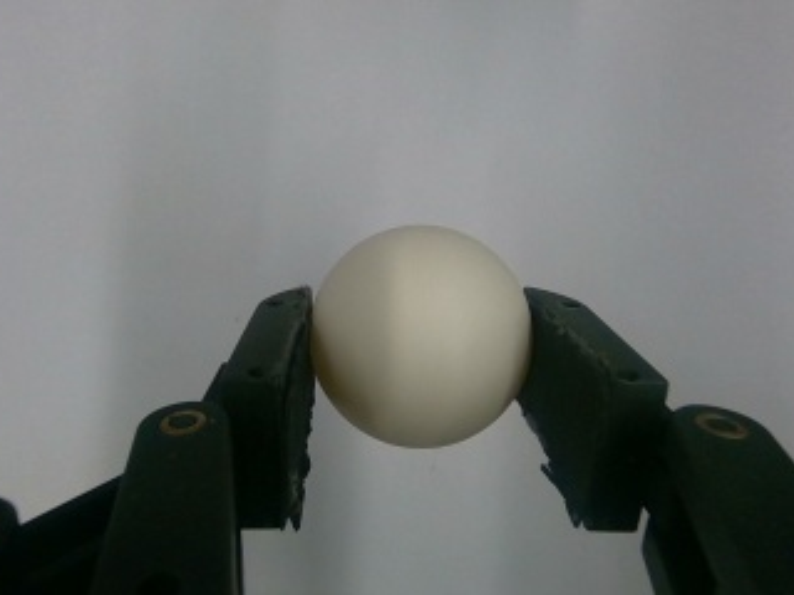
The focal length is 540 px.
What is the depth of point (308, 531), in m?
0.232
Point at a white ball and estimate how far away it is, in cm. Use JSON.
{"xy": [418, 316], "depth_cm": 7.7}
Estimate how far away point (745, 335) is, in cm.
21.8
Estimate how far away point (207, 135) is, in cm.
25.2
